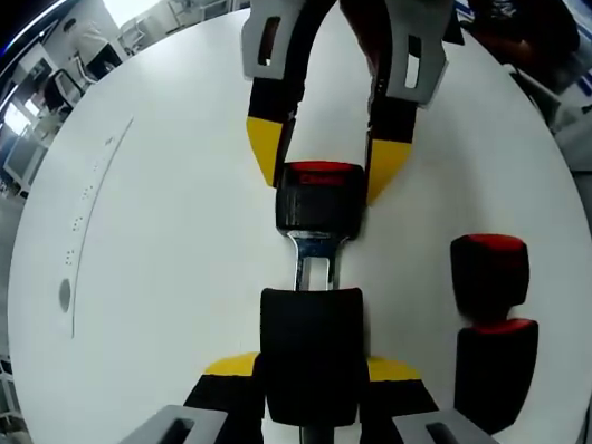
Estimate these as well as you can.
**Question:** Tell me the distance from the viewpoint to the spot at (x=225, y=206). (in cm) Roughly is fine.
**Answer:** 17 centimeters

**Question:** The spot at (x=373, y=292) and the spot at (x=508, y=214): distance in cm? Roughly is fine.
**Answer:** 13 centimeters

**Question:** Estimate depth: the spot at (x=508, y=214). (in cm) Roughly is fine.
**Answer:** 13 centimeters

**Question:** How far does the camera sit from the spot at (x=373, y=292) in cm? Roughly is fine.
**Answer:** 13 centimeters

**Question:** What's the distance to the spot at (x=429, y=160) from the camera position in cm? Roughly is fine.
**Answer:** 16 centimeters

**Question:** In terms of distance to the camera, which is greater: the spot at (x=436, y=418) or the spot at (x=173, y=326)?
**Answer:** The spot at (x=173, y=326)

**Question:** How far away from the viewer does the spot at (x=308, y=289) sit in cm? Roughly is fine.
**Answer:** 14 centimeters

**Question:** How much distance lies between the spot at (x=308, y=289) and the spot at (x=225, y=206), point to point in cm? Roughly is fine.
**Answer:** 8 centimeters

